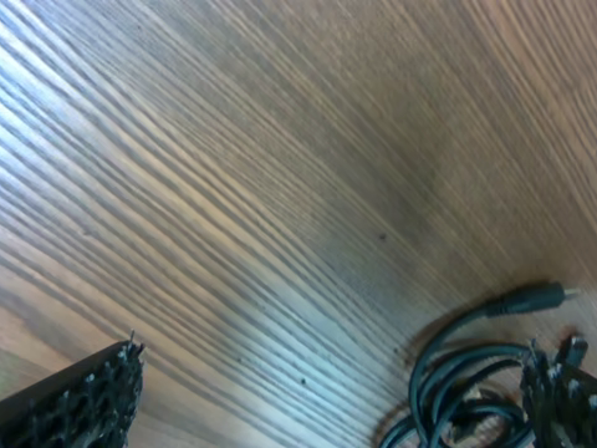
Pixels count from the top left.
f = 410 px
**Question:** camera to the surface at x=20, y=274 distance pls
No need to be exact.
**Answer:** 20 cm

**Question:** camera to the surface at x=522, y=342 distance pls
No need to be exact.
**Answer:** 25 cm

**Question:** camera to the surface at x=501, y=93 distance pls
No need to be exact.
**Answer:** 17 cm

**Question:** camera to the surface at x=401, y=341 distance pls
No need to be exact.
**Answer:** 24 cm

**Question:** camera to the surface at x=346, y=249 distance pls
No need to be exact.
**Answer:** 20 cm

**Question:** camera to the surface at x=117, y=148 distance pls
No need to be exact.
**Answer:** 17 cm

